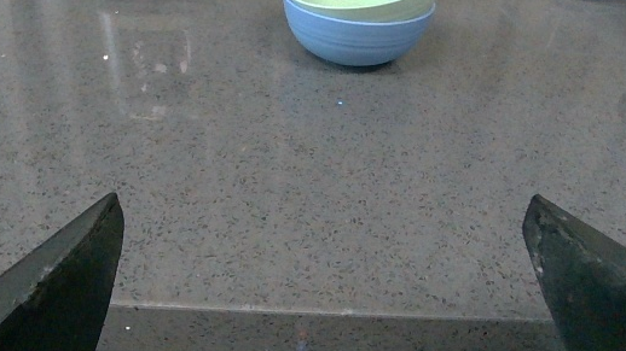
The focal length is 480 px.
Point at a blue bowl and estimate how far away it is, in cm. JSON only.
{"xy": [345, 42], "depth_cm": 39.3}
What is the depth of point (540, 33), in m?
0.524
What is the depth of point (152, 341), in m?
0.234
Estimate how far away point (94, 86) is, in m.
0.388
